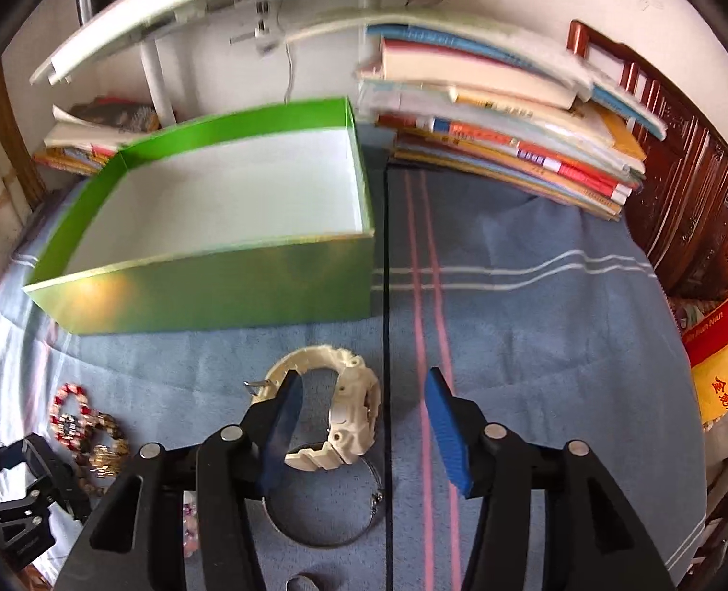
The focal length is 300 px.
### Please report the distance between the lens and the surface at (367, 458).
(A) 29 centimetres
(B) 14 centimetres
(B) 14 centimetres

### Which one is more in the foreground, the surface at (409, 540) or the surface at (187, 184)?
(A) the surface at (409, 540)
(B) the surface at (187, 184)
(A) the surface at (409, 540)

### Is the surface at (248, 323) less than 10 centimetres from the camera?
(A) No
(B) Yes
(A) No

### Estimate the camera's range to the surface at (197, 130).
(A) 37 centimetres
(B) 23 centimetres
(B) 23 centimetres

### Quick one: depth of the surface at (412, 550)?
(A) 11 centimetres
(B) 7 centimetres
(A) 11 centimetres

